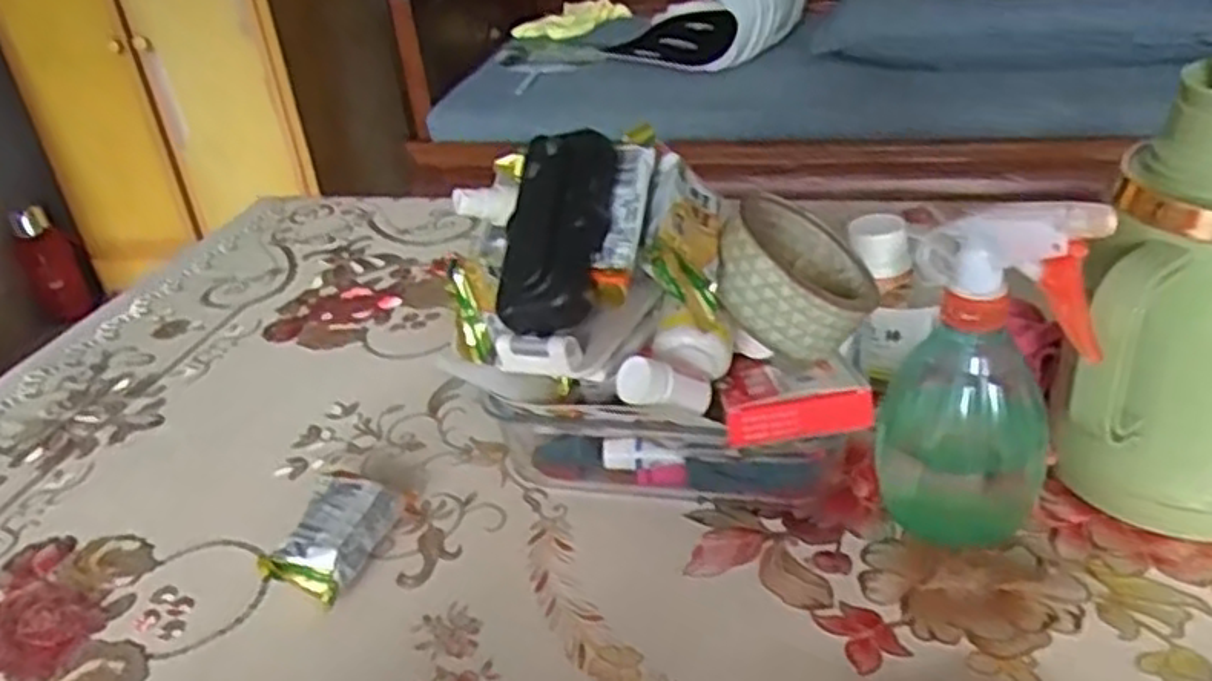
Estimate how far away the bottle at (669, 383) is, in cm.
46.7
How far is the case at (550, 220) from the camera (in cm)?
46.7
